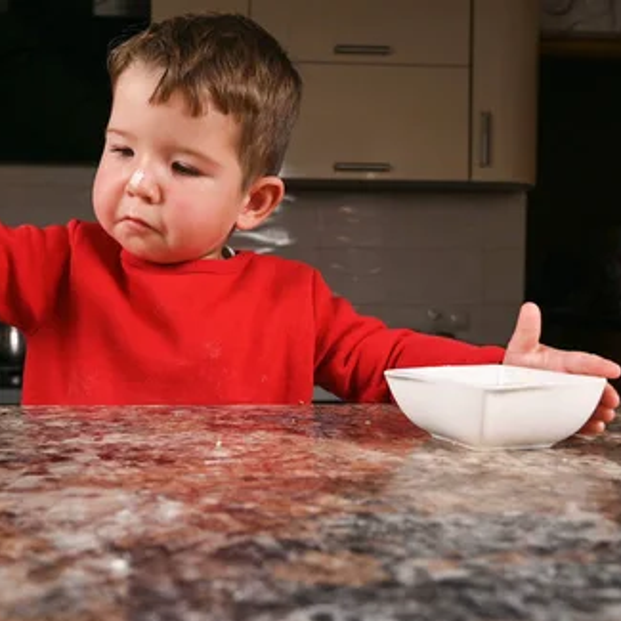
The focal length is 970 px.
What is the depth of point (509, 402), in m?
0.687
